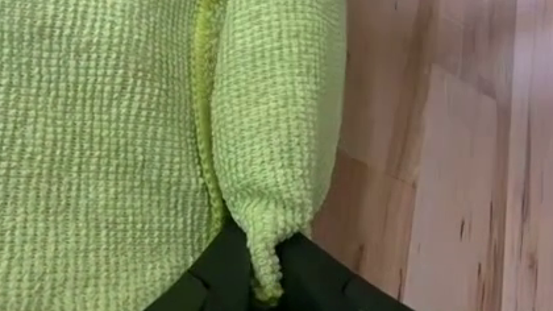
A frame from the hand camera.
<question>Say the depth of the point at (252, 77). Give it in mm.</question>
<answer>About 104 mm</answer>
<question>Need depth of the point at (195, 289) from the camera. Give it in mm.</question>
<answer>About 66 mm</answer>
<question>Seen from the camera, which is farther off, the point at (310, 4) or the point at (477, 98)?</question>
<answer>The point at (477, 98)</answer>
